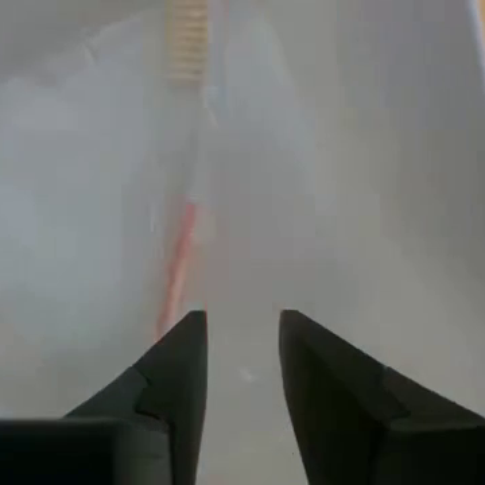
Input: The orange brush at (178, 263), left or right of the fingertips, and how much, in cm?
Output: left 2.2 cm
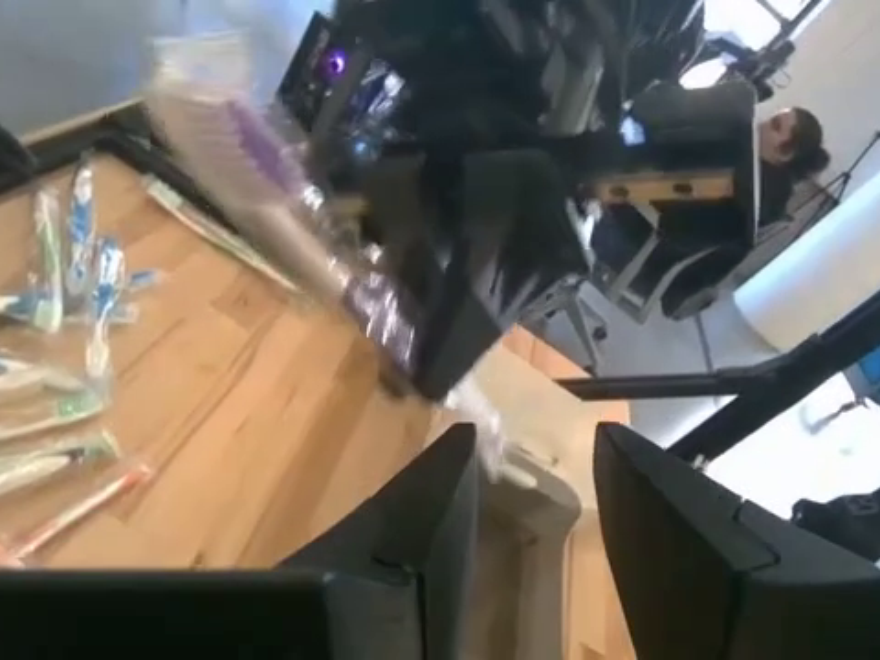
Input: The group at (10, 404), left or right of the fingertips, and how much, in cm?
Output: left 32.7 cm
